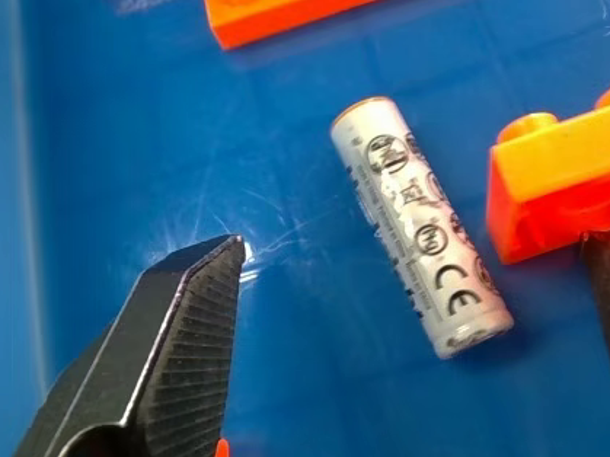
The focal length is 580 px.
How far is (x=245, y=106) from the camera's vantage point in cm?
12.8

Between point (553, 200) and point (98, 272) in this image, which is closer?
point (553, 200)

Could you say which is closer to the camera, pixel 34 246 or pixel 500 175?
pixel 500 175

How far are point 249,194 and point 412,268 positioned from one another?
0.040m

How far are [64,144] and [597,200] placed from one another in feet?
0.367

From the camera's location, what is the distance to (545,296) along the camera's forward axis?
0.337ft

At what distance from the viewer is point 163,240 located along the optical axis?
4.80 inches

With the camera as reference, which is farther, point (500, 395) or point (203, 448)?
point (500, 395)

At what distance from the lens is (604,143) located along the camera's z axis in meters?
0.083

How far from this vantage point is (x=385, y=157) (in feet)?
0.350

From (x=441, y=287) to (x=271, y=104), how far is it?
0.057 metres

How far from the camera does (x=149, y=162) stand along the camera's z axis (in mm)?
128

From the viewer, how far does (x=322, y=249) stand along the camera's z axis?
0.115 metres

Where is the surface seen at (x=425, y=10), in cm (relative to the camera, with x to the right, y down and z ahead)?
(2.7, -4.9, 12.7)

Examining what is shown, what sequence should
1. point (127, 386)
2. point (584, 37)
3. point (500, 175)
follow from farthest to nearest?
point (584, 37) > point (500, 175) > point (127, 386)

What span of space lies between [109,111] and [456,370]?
9.5cm

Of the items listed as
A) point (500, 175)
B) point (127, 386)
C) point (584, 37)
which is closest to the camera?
point (127, 386)

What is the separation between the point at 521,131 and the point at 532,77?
0.041 metres

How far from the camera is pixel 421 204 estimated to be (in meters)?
0.103

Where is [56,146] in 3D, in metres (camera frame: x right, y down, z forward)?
(-0.057, -0.019, 0.134)

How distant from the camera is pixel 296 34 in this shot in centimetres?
13.1

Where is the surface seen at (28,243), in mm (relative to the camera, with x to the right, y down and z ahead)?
(-59, 3, 124)
